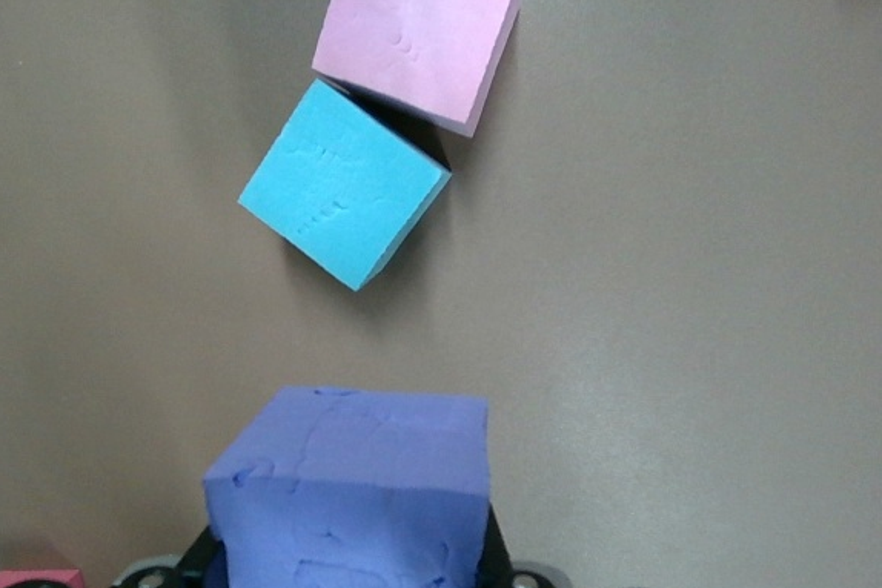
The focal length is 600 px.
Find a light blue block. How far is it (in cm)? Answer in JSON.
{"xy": [341, 180], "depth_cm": 23.2}
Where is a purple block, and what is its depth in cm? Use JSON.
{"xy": [351, 531], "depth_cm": 12.3}
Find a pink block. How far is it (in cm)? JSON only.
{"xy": [418, 33], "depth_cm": 21.5}
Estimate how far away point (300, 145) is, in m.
0.23
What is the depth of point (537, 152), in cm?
27.4
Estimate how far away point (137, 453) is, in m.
0.34
